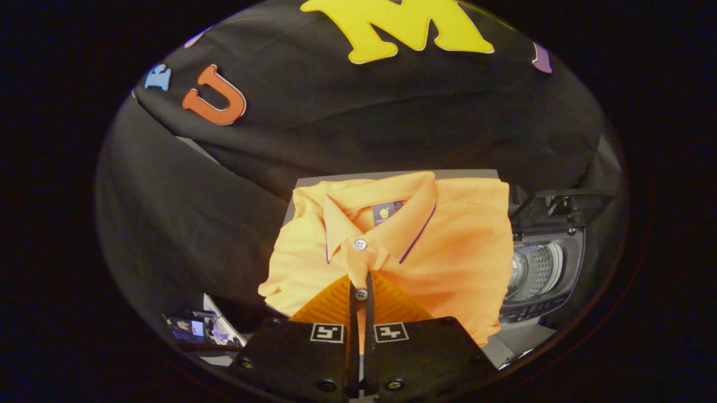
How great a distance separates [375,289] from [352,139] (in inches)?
26.45

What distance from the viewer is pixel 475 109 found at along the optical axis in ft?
1.459

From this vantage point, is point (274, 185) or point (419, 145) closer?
point (419, 145)

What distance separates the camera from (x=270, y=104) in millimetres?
489

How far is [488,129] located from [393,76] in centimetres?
42.3

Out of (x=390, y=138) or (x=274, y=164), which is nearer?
(x=390, y=138)

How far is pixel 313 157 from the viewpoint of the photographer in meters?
0.801

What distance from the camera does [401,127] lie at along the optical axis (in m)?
0.587

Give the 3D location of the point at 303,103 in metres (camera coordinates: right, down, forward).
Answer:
(-0.199, -0.406, 0.496)

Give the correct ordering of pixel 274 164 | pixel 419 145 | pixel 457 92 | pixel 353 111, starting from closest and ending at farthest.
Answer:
pixel 457 92 → pixel 353 111 → pixel 419 145 → pixel 274 164

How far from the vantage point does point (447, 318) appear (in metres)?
0.067

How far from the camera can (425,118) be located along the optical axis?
53.5cm

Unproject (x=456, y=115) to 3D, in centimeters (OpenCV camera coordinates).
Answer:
(32.1, -36.8, 49.3)

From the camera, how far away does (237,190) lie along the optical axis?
86.7 centimetres

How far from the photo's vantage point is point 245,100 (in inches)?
17.49

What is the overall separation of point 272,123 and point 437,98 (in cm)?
60.9

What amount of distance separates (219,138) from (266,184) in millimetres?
497

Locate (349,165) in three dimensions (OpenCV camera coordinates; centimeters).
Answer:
(-6.6, -23.1, 83.9)

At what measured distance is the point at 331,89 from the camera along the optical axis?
17.33 inches

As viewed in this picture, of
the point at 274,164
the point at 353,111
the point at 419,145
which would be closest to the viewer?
the point at 353,111

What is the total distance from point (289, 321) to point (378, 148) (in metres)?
0.733

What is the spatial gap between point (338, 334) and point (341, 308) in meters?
0.032

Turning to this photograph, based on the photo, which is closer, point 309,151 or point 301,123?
point 301,123
